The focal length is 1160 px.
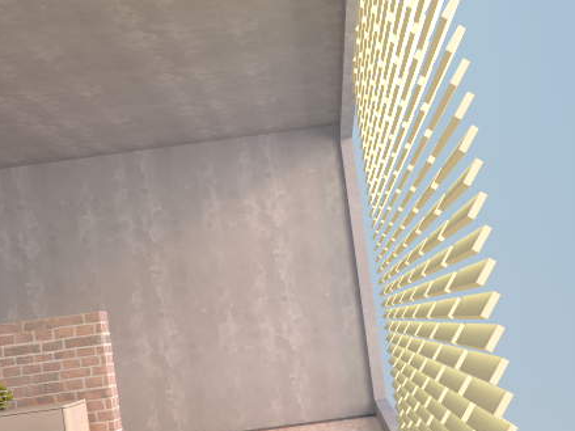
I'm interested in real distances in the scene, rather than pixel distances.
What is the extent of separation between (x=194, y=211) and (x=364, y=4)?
213 inches

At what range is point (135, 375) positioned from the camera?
9747mm

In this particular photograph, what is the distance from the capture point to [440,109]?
252cm

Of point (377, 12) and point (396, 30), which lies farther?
point (377, 12)

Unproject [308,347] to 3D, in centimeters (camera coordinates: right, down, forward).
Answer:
(18, 111, 972)

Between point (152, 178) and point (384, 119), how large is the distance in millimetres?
5495

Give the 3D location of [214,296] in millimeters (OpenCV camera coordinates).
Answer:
(-617, 685, 9785)

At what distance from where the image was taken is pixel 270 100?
8459 mm

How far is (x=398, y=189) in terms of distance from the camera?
4.05 m

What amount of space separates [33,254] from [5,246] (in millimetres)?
240

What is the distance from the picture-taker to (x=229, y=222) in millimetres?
9832

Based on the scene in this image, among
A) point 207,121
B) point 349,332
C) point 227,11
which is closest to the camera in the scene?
point 227,11

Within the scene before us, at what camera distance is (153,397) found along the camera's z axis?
9.73 m

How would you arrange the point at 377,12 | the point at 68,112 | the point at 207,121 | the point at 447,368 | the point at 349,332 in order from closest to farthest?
1. the point at 447,368
2. the point at 377,12
3. the point at 68,112
4. the point at 207,121
5. the point at 349,332

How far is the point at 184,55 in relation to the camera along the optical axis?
6.83 metres

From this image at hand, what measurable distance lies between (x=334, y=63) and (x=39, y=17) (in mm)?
2338

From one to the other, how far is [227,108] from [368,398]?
2796 millimetres

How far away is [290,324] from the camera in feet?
31.9

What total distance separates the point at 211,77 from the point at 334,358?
3.14 m

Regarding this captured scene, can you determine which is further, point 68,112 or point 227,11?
point 68,112

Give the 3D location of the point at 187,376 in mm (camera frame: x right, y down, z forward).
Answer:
(-838, 1355, 9729)

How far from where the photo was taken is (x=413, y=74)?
3.07 meters

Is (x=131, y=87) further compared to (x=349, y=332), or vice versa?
(x=349, y=332)
